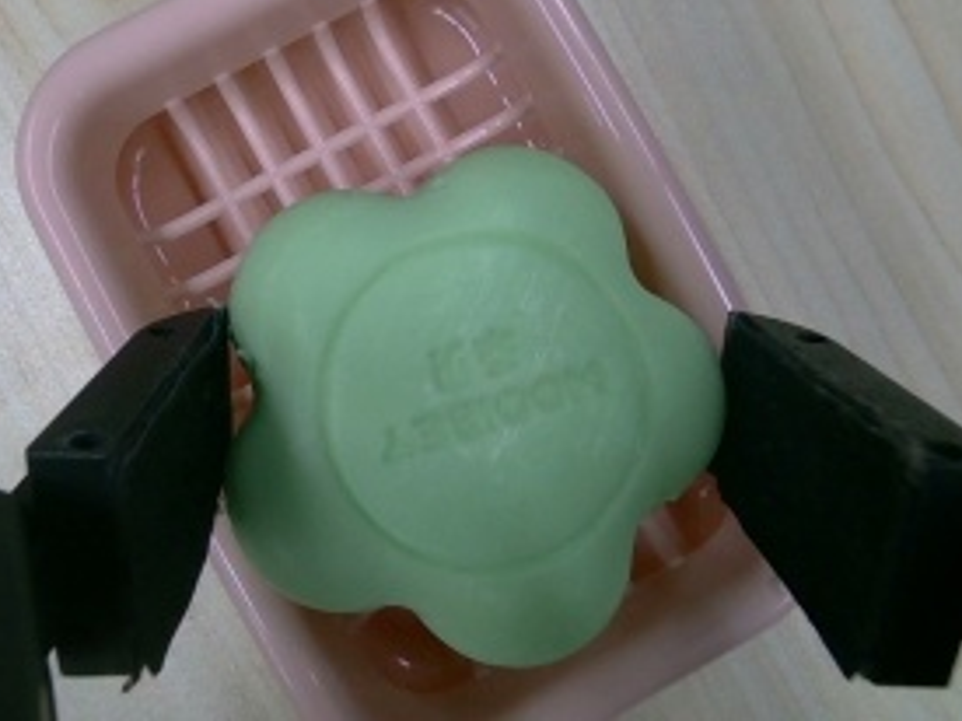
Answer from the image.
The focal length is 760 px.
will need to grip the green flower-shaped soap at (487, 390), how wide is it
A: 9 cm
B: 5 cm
B: 5 cm
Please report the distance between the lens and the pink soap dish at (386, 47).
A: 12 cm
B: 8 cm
A: 12 cm
